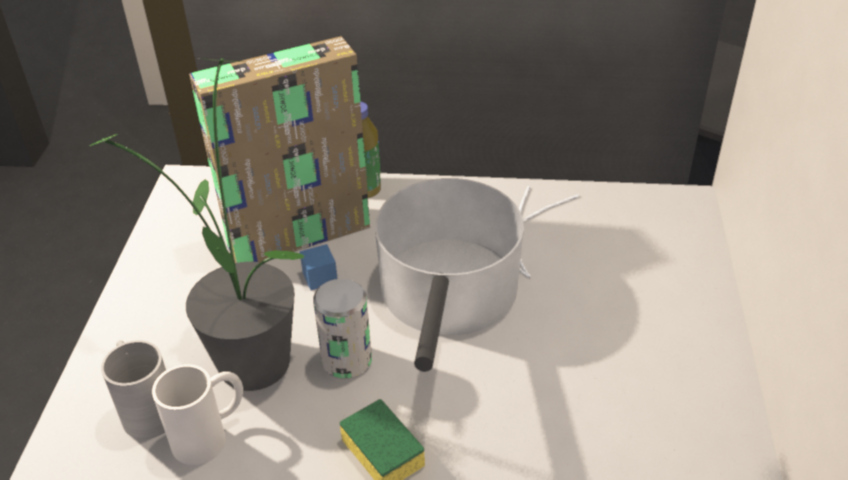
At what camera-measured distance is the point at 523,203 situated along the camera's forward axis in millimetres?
1441

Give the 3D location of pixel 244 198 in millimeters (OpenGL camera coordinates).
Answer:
(-248, 57, -1272)

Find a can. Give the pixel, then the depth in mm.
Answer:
[343, 328], 1122 mm

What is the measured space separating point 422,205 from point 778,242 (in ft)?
1.589

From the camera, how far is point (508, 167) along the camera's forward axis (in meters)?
1.796

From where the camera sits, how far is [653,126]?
1.703 m

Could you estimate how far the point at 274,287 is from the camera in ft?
3.758

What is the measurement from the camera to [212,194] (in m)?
1.479

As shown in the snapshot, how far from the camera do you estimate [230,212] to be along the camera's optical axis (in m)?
1.276

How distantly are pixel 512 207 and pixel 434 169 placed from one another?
1.847 ft

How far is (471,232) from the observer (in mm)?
1364

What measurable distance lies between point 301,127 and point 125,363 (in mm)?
380

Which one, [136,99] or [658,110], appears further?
[136,99]

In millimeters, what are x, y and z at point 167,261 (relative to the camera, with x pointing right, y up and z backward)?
(-379, -32, -1363)

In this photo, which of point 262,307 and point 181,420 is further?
point 262,307

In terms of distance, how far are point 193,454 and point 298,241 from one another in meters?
0.386

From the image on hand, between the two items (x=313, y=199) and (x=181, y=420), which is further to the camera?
(x=313, y=199)

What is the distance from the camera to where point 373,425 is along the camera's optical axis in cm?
108.9

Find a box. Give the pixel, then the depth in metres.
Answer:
[287, 147], 1.252 metres
